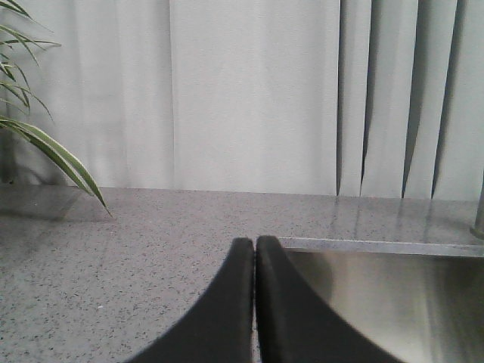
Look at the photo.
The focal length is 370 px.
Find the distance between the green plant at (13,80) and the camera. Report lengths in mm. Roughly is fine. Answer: 590mm
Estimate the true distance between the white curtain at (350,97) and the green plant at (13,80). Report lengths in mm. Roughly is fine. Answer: 526mm
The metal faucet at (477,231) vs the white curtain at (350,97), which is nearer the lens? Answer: The metal faucet
